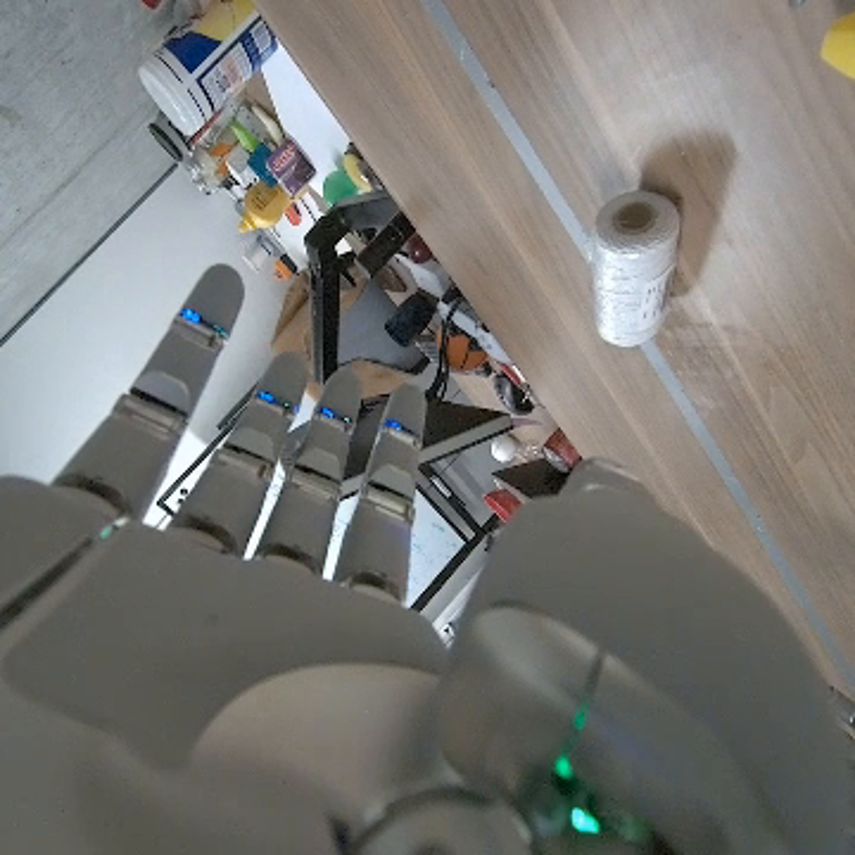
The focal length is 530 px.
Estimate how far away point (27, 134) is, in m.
1.01
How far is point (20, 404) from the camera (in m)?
2.07
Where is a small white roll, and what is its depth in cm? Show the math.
Position in the image: (635, 248)
Edges: (622, 346), (642, 190)
Size in the image = sqrt((642 - 622)^2 + (346 - 190)^2) = 157 px
Actual size ≈ 10.2 cm
Depth = focal length * actual size / size in the image = 530 * 10.2 / 157 = 34.4 cm
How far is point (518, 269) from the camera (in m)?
0.53
